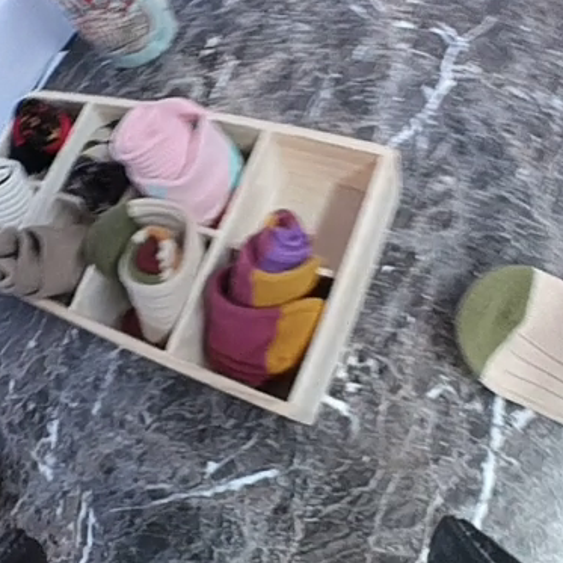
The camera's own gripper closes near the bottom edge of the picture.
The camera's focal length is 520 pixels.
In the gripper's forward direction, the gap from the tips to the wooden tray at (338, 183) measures 27 cm.
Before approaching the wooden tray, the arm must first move 7 cm to the right and 1 cm up.
